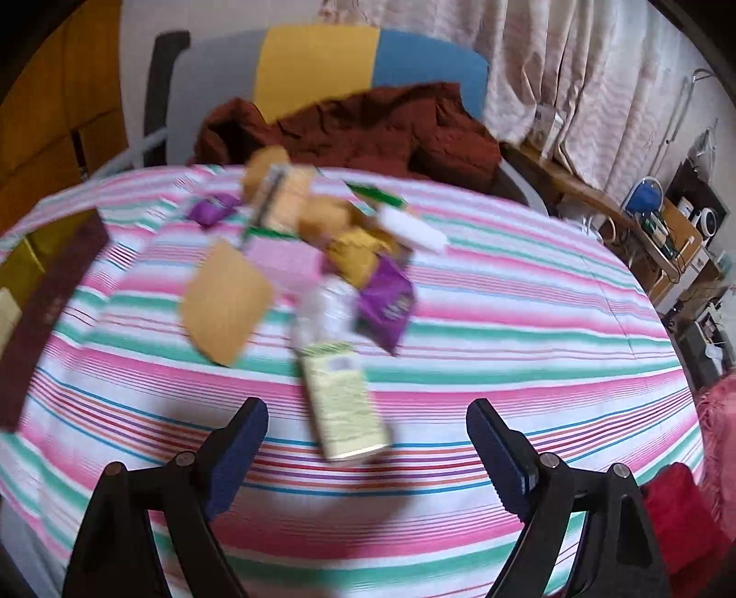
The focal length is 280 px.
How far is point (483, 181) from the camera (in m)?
0.670
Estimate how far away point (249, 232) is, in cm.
22.4
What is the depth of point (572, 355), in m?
0.234
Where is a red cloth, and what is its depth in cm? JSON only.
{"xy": [415, 131], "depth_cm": 69.6}
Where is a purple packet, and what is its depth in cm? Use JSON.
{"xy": [387, 300], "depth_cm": 19.5}
